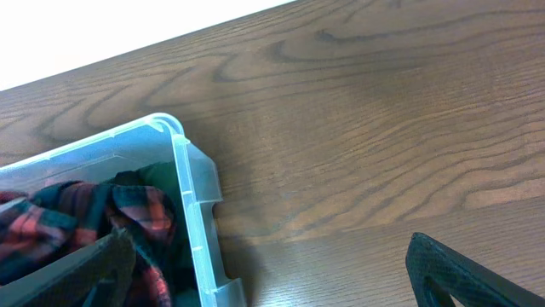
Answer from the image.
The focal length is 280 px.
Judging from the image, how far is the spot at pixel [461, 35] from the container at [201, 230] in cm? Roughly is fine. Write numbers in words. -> Forty-two centimetres
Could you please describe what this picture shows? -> A view from above shows a wooden surface with a pale plastic bin at the left holding dark fabric, some of it plaid, and two dark gripper fingers at the bottom edge.
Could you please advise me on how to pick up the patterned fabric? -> Pinch a raised fold of the fabric and lift it slowly straight up, clear of the sides around it.
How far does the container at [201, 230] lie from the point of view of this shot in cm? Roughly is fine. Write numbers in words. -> Twenty-six centimetres
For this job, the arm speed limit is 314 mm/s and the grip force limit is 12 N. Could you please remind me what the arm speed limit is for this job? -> 314 mm/s.
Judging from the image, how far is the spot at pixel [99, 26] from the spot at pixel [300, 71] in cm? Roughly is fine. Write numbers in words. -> Thirty centimetres
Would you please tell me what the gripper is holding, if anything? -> Nothing that can be seen.
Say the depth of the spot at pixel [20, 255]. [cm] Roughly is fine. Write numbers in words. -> Twenty-six centimetres
